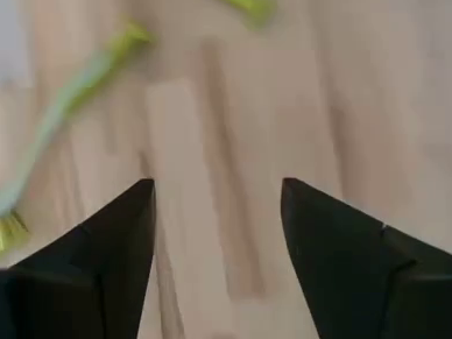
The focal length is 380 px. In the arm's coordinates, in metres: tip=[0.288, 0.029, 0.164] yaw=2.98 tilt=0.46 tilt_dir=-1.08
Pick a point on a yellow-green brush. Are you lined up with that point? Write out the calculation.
Yellow-green brush: at (39, 147)
Where the gripper would land: (271, 161)
Offset right in the picture ≈ -0.187 m
Offset up in the picture ≈ 0.011 m
Picture right, in the arm's axes = (cos(yaw), sin(yaw)) = (cos(2.98), sin(2.98)) = (-0.987, 0.161)
Picture up, in the arm's axes = (-sin(yaw), cos(yaw)) = (-0.161, -0.987)
Move = offset right * picture right + offset up * picture up = -0.187 * (-0.987, 0.161) + 0.011 * (-0.161, -0.987) = (0.183, -0.041) m
Goal = tip + move = (0.288, 0.029) + (0.183, -0.041) = (0.471, -0.012) m
Length of the move = sqrt(0.183^2 + (-0.041)^2) = 0.188 m
Lined up (within 0.02 m)? 0.188 >= 0.02, so no
